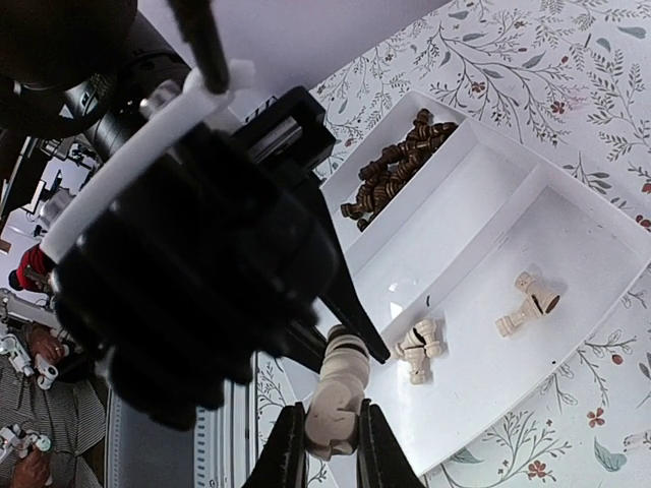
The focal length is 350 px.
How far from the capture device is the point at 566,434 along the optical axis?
15.8 centimetres

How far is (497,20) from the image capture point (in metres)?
0.317

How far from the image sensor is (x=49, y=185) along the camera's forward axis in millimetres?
2618

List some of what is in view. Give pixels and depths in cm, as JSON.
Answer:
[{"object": "tray", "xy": [570, 182], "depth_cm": 19.0}]

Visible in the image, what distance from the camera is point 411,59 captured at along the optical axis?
15.38 inches

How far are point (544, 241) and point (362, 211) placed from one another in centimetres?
16.8

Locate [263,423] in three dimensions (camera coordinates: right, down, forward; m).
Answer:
(-0.065, 0.189, 0.323)

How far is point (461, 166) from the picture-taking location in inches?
11.25

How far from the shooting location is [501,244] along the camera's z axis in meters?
0.237

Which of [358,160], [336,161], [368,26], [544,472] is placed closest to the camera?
[544,472]

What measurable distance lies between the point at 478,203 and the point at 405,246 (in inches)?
2.88

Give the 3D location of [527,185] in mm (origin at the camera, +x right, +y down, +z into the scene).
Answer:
(143, -40, 217)

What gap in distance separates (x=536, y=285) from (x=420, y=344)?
0.093 meters

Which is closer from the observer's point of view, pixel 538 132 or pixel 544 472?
pixel 544 472

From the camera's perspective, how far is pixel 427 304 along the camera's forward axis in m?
0.246

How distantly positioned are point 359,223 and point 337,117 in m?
0.187

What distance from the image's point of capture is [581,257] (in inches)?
7.58

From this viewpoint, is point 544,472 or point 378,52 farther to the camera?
point 378,52
